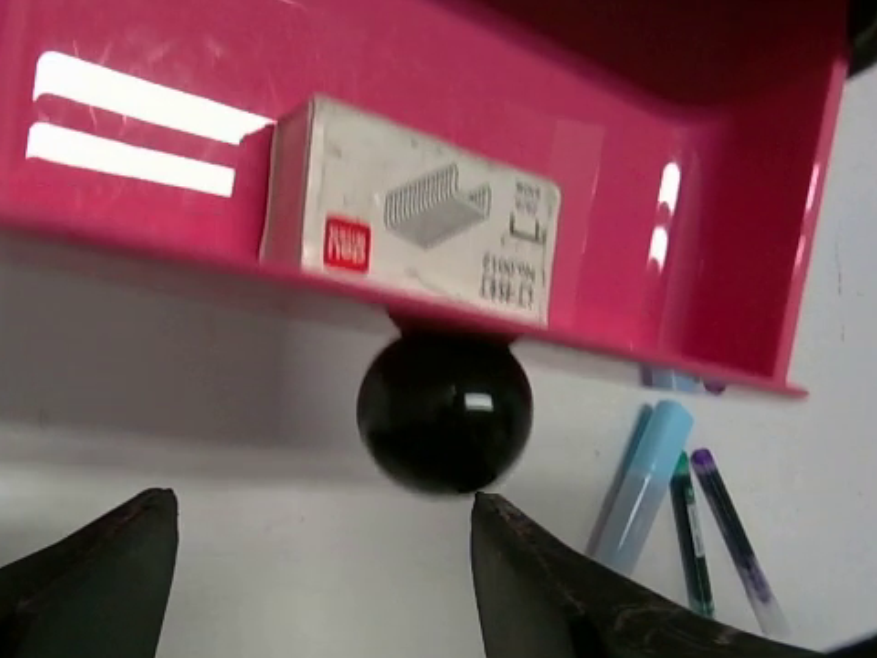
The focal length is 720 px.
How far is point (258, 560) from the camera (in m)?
0.26
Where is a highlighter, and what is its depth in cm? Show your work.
Pixel: (638, 483)
Opposite edges: (619, 475), (666, 495)
Span in the image = √((666 - 619)² + (495 - 475)²) = 51 px
Physical span ≈ 2.6 cm
Distance = focal length × physical span / span in the image = 720 × 2.6 / 51 = 36.7 cm
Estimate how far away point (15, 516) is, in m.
0.22
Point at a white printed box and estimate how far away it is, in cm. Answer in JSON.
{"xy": [408, 216], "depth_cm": 12.3}
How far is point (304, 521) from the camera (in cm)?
27.1
